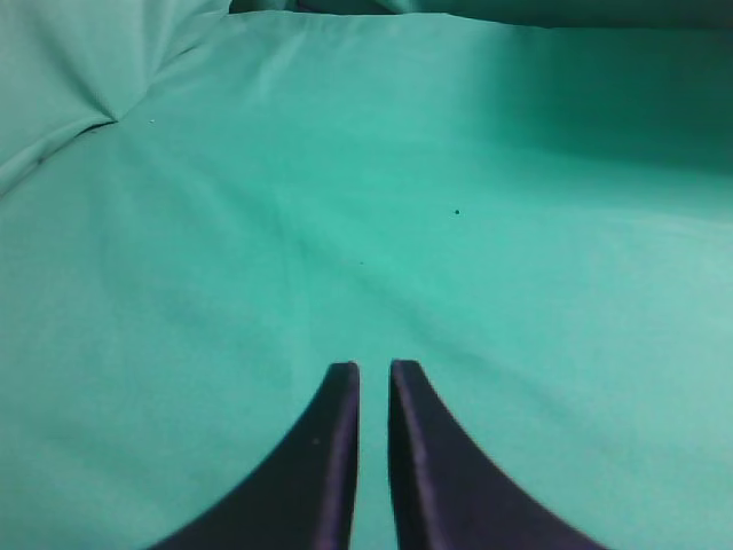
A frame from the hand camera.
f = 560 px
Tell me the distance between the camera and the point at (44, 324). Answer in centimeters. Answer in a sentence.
From where the picture was taken, the point at (44, 324) is about 30.9 cm away.
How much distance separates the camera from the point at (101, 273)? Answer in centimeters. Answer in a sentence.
The point at (101, 273) has a depth from the camera of 34.0 cm.
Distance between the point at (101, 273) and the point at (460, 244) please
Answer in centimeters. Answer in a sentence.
Measured point to point, the point at (101, 273) and the point at (460, 244) are 22.0 cm apart.
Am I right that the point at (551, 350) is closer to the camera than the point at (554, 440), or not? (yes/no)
no
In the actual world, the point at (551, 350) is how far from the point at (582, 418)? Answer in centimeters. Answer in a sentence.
The distance of the point at (551, 350) from the point at (582, 418) is about 4.0 cm.
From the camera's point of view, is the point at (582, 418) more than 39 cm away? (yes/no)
no
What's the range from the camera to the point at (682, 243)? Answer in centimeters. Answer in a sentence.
From the lens, the point at (682, 243) is about 35.3 cm away.
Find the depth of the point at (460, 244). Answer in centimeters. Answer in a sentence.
The camera sees the point at (460, 244) at a depth of 35.6 cm.
